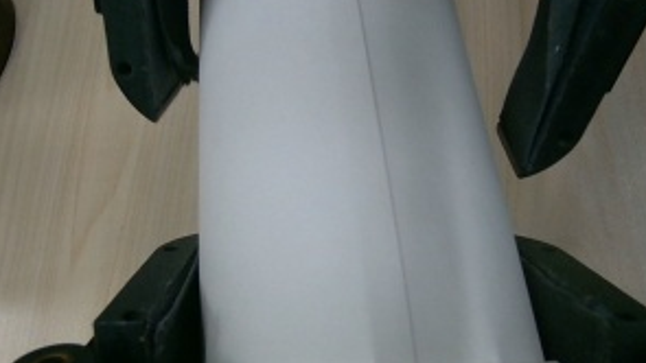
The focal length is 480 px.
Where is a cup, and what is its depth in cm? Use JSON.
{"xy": [344, 189], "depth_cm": 6.7}
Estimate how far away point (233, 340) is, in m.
0.068
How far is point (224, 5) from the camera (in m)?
0.091
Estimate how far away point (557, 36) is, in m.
0.088
